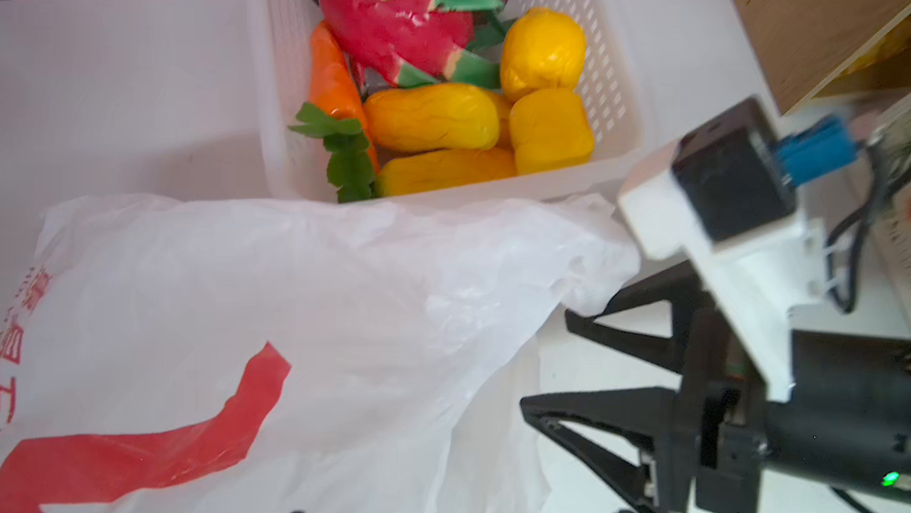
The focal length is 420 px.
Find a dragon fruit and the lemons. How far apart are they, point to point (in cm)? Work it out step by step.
Dragon fruit: at (389, 22), depth ≈ 32.3 cm
Lemons: at (540, 50), depth ≈ 31.6 cm
Gap in the image plane ≈ 11.7 cm
Depth gap = 32.3 - 31.6 = 0.7 cm
Distance = √(gap in the image plane² + depth gap²) = √(11.7² + 0.7²) = 11.7 cm
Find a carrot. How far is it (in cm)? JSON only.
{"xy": [334, 75], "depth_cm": 32.7}
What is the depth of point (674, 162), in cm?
13.7
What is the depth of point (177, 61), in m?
0.399
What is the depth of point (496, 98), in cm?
34.8
